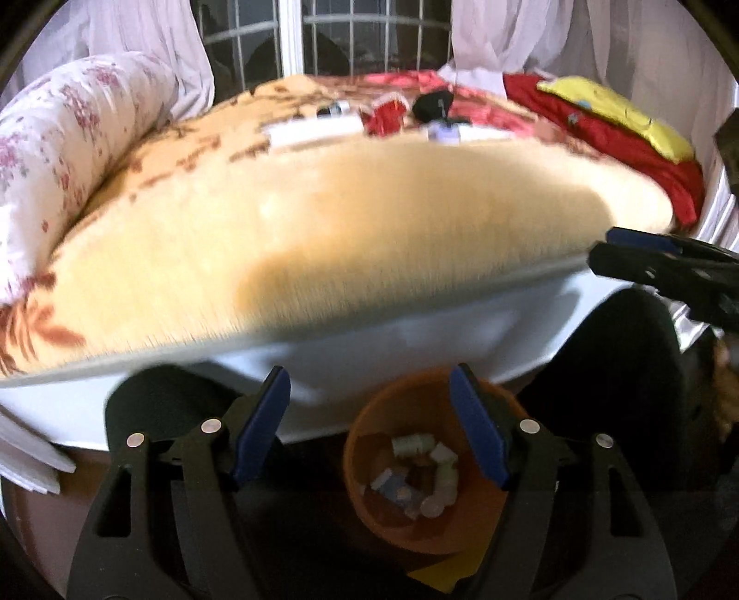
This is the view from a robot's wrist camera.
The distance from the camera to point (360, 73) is 26.6 inches.
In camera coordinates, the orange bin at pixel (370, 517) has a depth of 9.5 inches.
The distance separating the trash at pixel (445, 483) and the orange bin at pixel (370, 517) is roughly 10.3 inches.
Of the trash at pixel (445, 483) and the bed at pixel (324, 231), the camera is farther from the trash.
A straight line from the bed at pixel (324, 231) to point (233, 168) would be 5.3 inches long.
